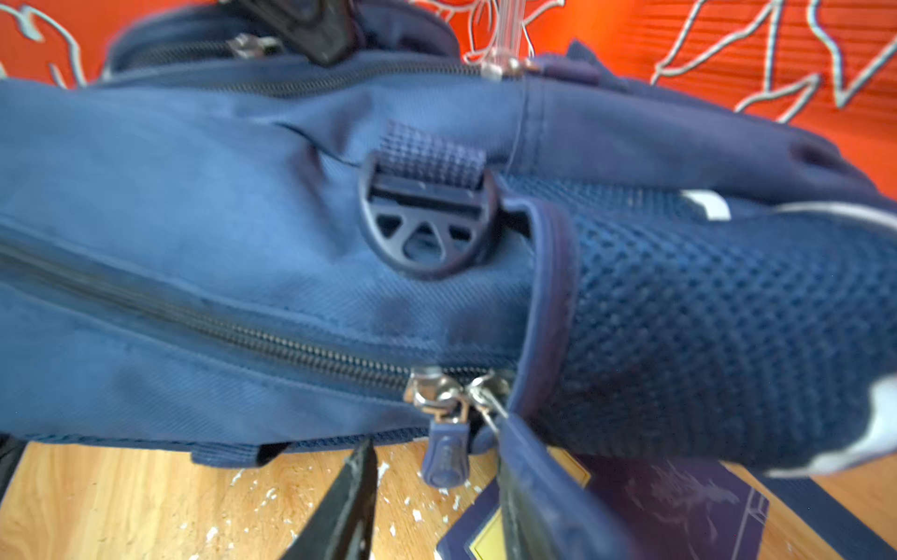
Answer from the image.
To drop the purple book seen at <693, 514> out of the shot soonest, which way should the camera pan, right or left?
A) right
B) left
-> B) left
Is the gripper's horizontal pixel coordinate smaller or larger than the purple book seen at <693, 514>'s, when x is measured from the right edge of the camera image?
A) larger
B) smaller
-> A) larger
